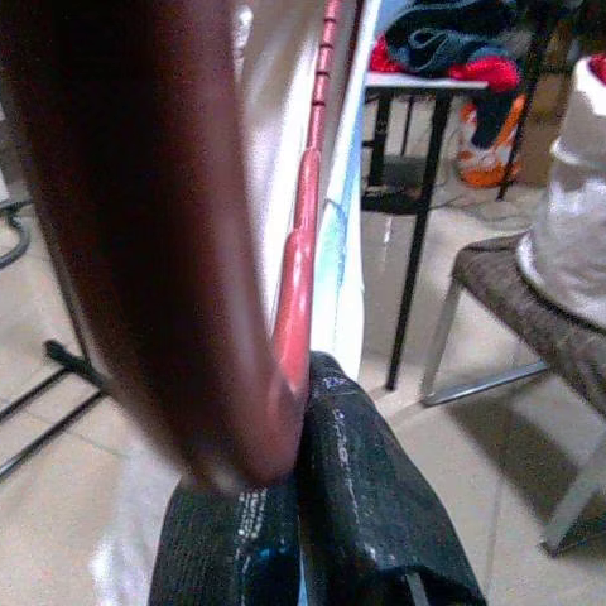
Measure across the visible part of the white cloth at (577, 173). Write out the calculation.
Physical size ≈ 36.4 cm
Edge pixels: (577, 63), (577, 316)
Size in the image = 316 - 63 = 253 px
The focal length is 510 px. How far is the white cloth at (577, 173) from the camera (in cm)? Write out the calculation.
Depth = focal length × physical size / size in the image = 510 × 36.4 / 253 = 73.4 cm
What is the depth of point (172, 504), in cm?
7.6
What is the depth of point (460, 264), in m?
0.926
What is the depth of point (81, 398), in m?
1.161
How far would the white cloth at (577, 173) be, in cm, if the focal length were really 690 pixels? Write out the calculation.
Depth = focal length × physical size / size in the image = 690 × 36.4 / 253 = 99.3 cm
